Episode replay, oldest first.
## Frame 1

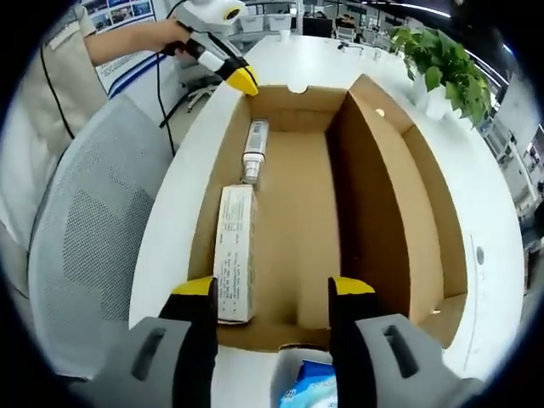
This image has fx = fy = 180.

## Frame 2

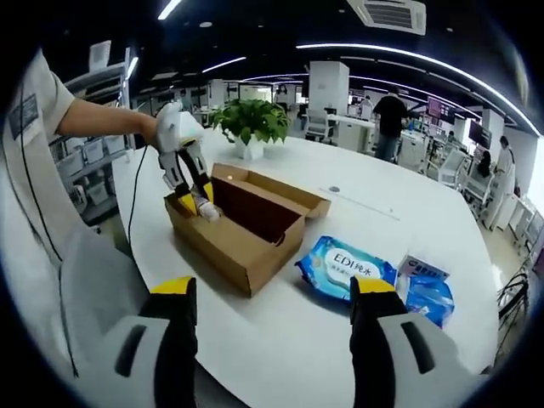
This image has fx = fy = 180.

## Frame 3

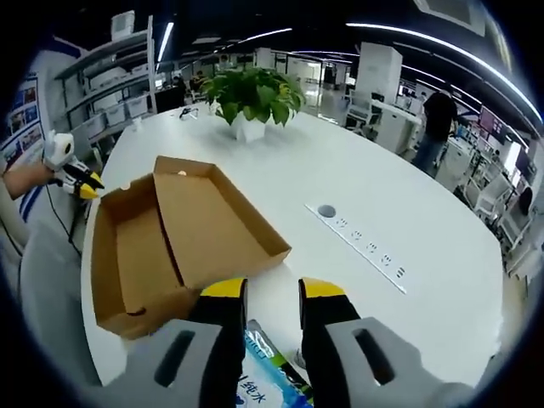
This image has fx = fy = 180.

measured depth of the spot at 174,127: 86 centimeters
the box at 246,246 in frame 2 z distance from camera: 37 centimeters
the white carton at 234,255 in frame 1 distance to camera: 13 centimeters
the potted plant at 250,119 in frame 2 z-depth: 71 centimeters
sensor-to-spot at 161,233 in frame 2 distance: 40 centimeters
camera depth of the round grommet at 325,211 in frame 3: 39 centimeters
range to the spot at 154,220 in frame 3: 34 centimeters
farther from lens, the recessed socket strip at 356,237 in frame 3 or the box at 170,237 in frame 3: the recessed socket strip
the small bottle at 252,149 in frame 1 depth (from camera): 23 centimeters
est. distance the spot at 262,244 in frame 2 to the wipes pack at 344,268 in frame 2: 18 centimeters
